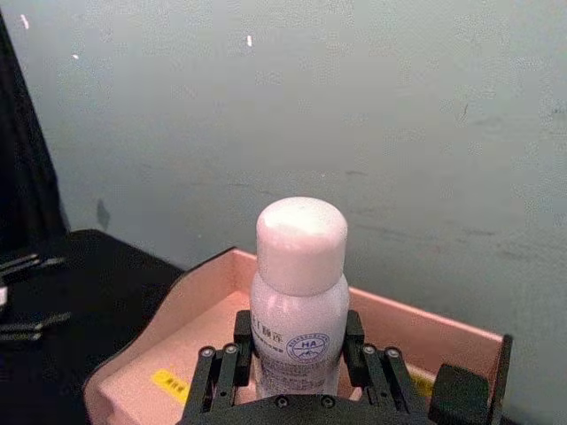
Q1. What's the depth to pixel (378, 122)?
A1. It's roughly 0.338 metres from the lens.

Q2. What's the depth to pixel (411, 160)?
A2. It's roughly 0.330 metres from the lens.

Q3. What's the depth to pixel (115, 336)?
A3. It's roughly 0.470 metres from the lens.

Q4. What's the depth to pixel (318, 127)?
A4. It's roughly 0.380 metres from the lens.

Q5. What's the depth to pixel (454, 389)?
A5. It's roughly 0.198 metres from the lens.

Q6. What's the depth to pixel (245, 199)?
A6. It's roughly 0.486 metres from the lens.

